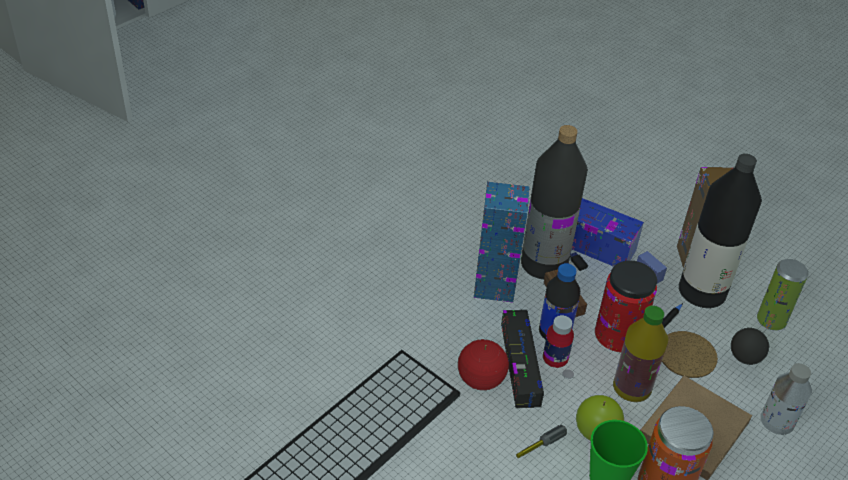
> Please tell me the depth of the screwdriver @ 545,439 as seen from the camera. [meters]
1.65
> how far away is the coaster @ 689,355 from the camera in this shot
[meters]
1.81
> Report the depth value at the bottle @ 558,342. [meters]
1.74
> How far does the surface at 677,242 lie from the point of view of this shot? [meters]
2.01
